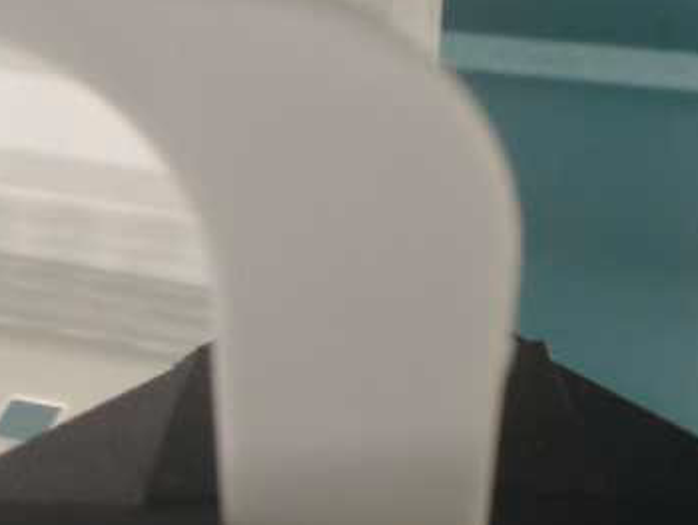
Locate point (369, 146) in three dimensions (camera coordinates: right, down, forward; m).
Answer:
(0.001, -0.007, 0.077)

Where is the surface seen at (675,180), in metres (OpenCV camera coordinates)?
(0.110, -0.027, 0.441)

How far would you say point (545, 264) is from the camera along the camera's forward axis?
466 mm

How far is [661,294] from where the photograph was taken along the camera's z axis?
46.3 cm

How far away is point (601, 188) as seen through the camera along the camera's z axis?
0.448 metres

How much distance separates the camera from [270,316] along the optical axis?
0.083 m

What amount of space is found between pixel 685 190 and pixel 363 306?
0.379 meters

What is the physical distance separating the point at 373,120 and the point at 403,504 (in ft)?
0.090

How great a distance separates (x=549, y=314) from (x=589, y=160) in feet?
0.206

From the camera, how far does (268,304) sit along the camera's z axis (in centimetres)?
8.2

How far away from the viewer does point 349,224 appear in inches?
3.12

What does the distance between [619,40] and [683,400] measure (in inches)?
5.58

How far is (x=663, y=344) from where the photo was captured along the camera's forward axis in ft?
1.552

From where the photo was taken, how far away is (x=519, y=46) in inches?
16.86

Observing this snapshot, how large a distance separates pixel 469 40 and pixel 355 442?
14.03 inches

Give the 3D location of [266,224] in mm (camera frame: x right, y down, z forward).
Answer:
(-5, -2, 80)

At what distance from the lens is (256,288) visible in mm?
82

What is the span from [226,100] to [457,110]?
0.014 m
